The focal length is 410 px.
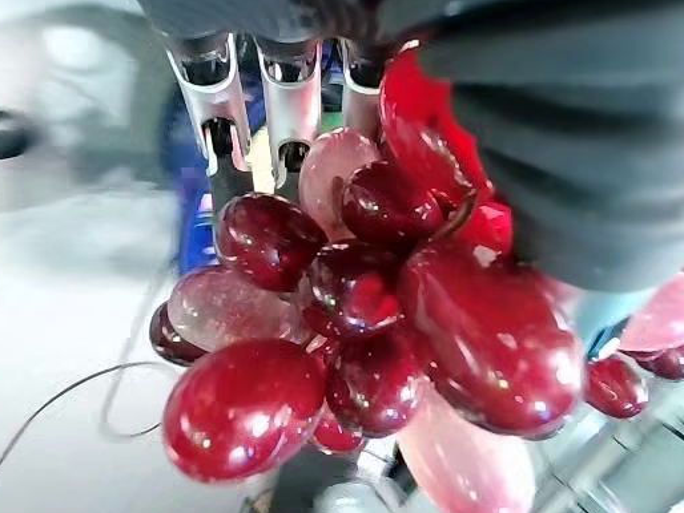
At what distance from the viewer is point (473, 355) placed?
2.76 inches

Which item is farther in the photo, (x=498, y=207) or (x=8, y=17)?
(x=8, y=17)

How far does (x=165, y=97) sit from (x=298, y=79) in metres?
0.633

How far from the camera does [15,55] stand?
21.37 inches

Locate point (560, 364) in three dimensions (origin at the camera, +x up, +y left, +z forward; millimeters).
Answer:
(-18, -35, 68)

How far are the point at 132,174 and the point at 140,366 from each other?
0.522 m

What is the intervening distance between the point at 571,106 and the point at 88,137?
75.0 cm

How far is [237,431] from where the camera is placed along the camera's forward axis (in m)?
0.082

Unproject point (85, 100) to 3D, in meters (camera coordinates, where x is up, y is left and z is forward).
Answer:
(0.233, 0.382, 0.615)

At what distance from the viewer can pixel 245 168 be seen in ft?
0.490

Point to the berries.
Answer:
[374,339]

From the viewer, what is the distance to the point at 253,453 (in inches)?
3.26

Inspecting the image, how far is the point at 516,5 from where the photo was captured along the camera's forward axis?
0.149 ft

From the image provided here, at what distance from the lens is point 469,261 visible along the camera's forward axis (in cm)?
7.5

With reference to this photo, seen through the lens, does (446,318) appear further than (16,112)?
No

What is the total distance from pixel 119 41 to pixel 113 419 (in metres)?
0.920

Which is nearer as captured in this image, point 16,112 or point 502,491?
point 502,491

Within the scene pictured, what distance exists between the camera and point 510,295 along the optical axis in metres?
0.070
